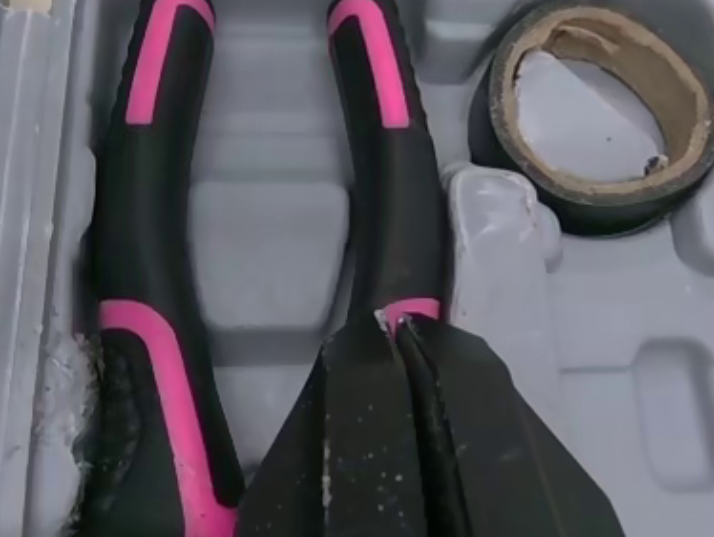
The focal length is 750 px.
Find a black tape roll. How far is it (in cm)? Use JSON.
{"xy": [606, 109], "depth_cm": 13.2}
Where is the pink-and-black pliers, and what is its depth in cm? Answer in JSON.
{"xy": [155, 199], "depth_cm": 10.9}
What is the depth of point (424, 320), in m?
0.09
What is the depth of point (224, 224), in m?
0.12
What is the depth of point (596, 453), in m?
0.12
